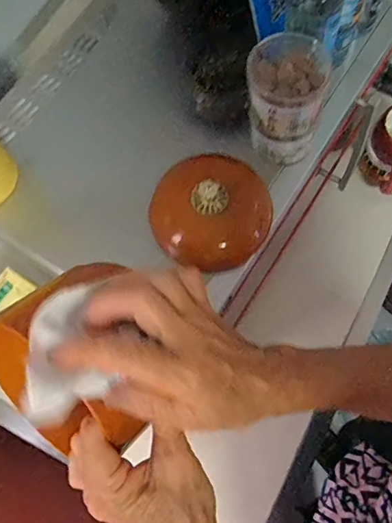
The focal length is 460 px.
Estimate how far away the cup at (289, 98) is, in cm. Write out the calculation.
Edge pixels: (300, 33), (276, 162)
Real span ≈ 13.3 cm
Span in pixels = √((300 − 276)² + (162 − 33)²) = 131 px
Depth = focal length × real span ÷ span in pixels = 460 × 13.3 ÷ 131 = 46.7 cm
